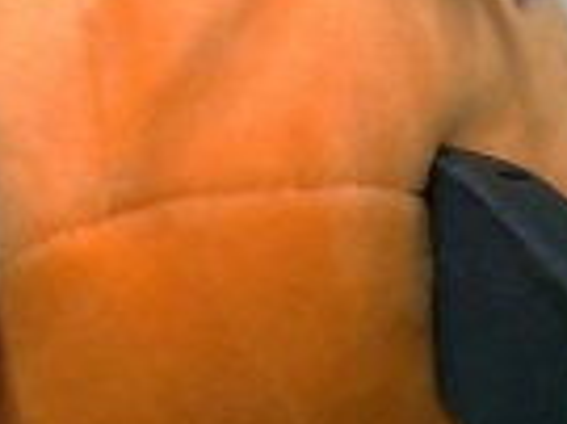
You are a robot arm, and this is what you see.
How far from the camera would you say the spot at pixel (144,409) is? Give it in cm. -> about 8 cm
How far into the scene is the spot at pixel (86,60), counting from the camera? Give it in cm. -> about 8 cm
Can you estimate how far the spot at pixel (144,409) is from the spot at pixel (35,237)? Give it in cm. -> about 2 cm
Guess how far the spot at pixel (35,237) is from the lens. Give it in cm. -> about 8 cm
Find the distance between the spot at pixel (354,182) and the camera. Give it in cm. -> about 9 cm
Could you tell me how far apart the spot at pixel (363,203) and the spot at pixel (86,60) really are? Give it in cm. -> about 3 cm
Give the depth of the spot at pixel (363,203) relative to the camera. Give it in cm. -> about 9 cm
